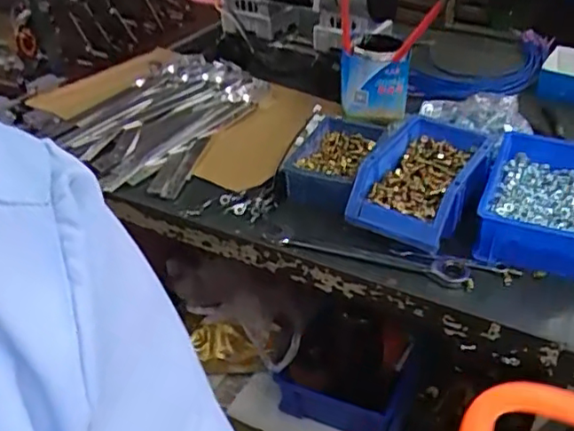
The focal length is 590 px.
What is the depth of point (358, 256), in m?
0.651
